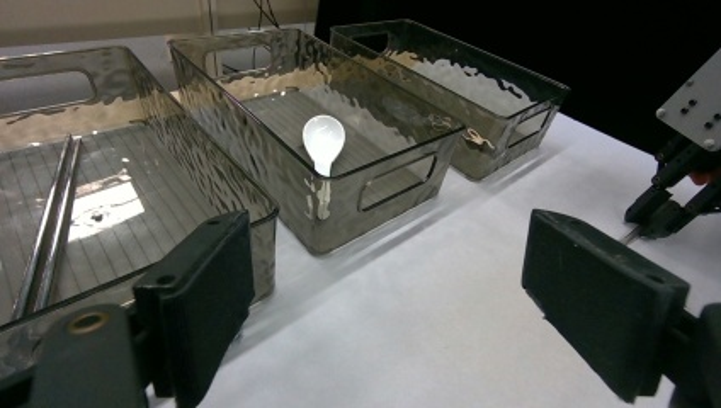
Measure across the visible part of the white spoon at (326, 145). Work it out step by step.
Real span ≈ 4.2 cm
Endpoints: (304, 135), (340, 152)
Span in pixels = √((340 - 304)² + (152 - 135)²) = 40 px
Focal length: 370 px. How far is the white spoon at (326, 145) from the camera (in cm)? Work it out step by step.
Depth = focal length × real span / span in pixels = 370 × 4.2 / 40 = 38.9 cm
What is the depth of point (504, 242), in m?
0.324
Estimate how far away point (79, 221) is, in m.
0.269
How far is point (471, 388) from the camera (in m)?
0.221
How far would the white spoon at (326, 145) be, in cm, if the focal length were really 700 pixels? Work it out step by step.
Depth = focal length × real span / span in pixels = 700 × 4.2 / 40 = 73.5 cm
